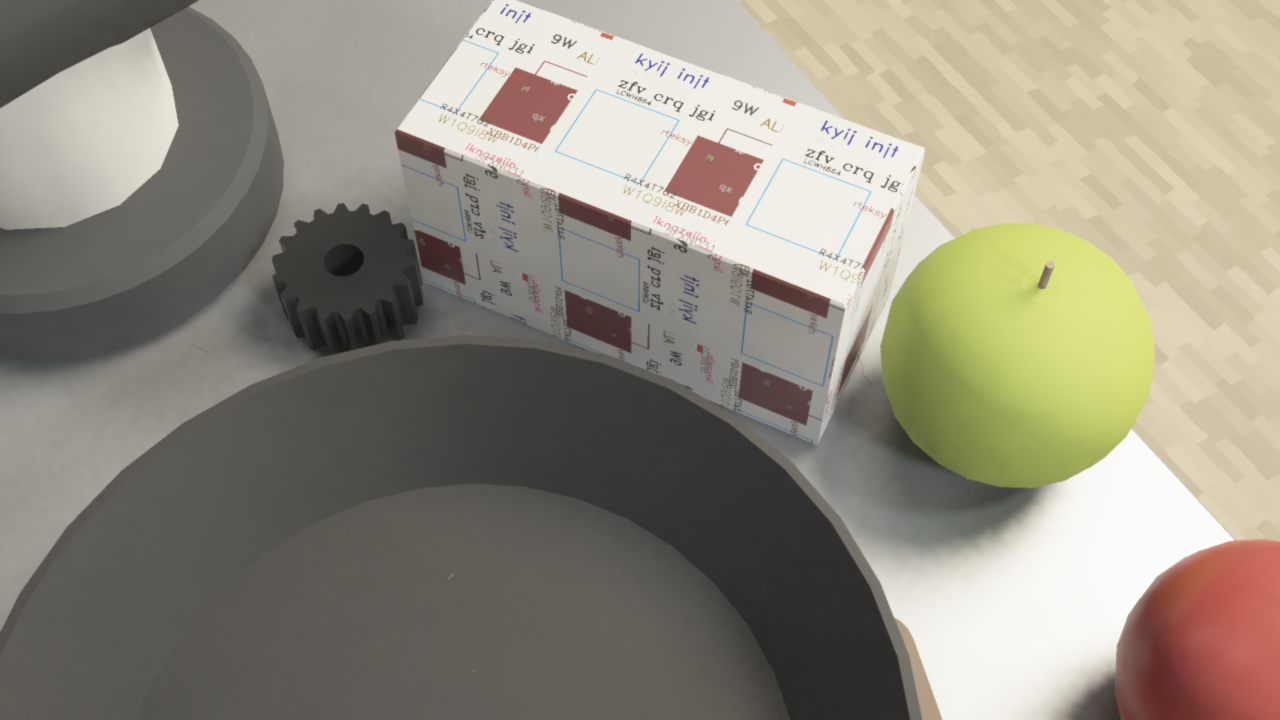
(1) Give me the range from the camera to the gear at x=348, y=279. (Unit: metres) Reply in plain English.
Solution: About 0.488 m.
(2) which is nearer, pixel x=1203, y=110 or pixel x=84, y=670
Reply in plain English.
Solution: It looks like pixel x=84, y=670 is nearer.
(3) So how far away from us is pixel x=463, y=430 in this picture (metres)? Reply in plain English.
Solution: 0.460 m.
(4) Distance of the box at x=657, y=212 from the lens (metres)? Reply in plain English.
Solution: 0.433 m, roughly.
(5) Which is further off, pixel x=809, y=101 or pixel x=659, y=225? Reply in plain English.
Solution: Pixel x=809, y=101 is deeper.
